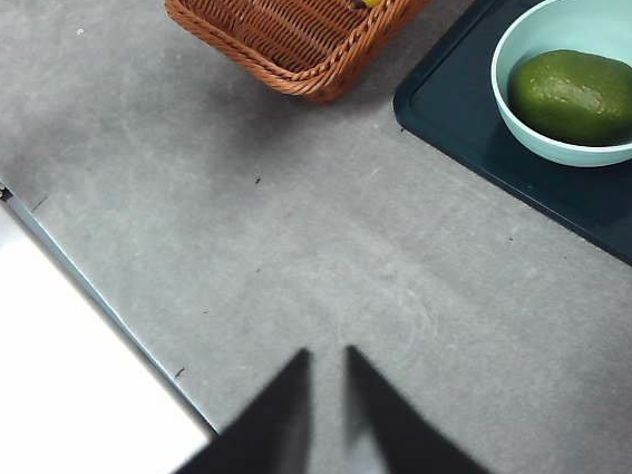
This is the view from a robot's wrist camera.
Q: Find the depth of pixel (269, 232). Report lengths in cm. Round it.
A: ~39 cm
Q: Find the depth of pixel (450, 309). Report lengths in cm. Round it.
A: ~33 cm
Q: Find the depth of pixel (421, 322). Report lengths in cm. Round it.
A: ~33 cm
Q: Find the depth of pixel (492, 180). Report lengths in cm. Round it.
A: ~35 cm
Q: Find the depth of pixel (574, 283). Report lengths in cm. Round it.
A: ~32 cm
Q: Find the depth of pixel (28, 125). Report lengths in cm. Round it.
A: ~51 cm
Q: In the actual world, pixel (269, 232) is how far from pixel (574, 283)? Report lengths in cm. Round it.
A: ~22 cm
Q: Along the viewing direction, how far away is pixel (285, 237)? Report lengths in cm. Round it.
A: ~39 cm
